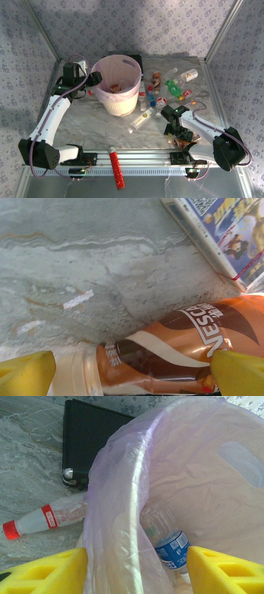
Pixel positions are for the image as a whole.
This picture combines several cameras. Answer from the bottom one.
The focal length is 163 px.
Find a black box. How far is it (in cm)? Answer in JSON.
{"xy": [91, 441], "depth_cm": 35.3}
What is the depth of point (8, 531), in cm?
26.4
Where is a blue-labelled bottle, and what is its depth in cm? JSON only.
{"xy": [171, 544], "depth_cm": 28.1}
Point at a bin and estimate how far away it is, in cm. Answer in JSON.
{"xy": [198, 478], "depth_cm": 25.3}
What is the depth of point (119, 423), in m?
0.413
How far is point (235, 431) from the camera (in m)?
0.180
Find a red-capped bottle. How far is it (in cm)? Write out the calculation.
Location: (45, 519)
Edges: (43, 506), (49, 529)
Span in pixels = √((49 - 43)² + (529 - 506)²) = 24 px
Physical span ≈ 4.3 cm
Distance from the camera = focal length × physical span / span in pixels = 163 × 4.3 / 24 = 29.2 cm
